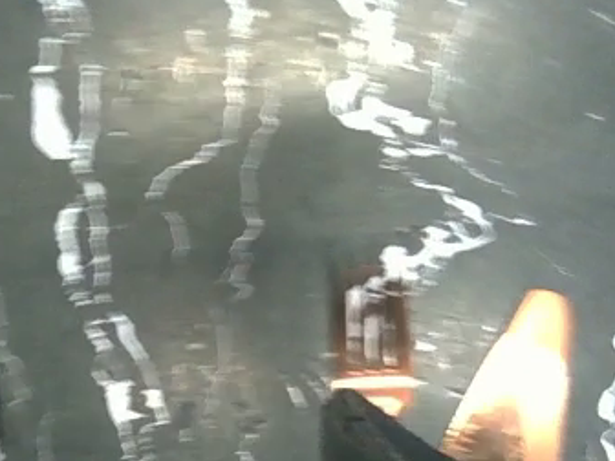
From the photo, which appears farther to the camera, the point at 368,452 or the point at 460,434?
the point at 460,434

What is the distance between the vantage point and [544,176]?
0.273 meters

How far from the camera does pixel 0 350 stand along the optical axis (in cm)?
27.2

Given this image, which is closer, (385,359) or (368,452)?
(368,452)

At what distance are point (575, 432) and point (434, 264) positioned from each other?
0.079 meters

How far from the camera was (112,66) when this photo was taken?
0.261 meters

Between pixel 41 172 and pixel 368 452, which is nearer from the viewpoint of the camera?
pixel 368 452

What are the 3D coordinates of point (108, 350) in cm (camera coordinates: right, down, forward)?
(-7.1, 4.3, 27.4)

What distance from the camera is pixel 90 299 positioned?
272 mm

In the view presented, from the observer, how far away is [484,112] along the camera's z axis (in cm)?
26.9

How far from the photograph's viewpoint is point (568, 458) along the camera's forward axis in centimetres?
28.8

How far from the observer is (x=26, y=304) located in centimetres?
27.1

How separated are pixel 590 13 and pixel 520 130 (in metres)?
0.040

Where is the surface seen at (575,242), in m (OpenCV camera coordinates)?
(0.087, 0.005, 0.277)

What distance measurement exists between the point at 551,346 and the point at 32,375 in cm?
18.2

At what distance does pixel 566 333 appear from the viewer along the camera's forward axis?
0.281 metres

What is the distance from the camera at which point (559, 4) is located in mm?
266

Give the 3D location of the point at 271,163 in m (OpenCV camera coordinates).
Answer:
(-0.013, -0.022, 0.268)

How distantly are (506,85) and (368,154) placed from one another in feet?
0.156

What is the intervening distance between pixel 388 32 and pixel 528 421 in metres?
0.141
